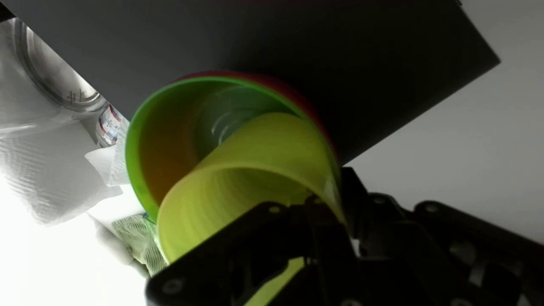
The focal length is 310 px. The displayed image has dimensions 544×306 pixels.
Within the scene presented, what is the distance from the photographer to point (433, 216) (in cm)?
11.6

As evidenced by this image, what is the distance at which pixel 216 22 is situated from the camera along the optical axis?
0.606 feet

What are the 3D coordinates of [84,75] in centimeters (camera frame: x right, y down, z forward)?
(-13.6, -5.8, 22.4)

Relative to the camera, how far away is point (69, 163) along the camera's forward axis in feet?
1.567

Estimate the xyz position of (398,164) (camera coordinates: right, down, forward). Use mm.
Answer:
(166, 12, 417)

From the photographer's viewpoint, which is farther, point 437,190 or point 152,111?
point 437,190

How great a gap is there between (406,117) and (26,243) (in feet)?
2.497

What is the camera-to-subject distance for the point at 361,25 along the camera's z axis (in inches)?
6.70

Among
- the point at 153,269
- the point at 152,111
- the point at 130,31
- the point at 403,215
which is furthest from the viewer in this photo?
the point at 153,269

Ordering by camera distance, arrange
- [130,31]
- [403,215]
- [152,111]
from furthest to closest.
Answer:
[130,31] → [152,111] → [403,215]

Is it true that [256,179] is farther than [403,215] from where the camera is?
Yes

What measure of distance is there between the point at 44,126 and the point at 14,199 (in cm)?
16.2

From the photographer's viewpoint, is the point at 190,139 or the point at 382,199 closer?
the point at 382,199

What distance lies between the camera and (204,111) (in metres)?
0.208

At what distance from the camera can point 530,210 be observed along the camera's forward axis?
0.399 metres

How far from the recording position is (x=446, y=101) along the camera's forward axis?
0.366 m

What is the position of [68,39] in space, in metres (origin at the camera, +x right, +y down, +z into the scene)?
(-0.141, -0.079, 0.213)

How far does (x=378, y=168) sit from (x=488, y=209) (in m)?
0.151

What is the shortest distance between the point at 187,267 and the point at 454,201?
1.394ft

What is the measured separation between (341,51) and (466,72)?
69 millimetres

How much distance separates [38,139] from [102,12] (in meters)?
0.353

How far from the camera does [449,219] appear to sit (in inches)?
4.48

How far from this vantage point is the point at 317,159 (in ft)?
0.468
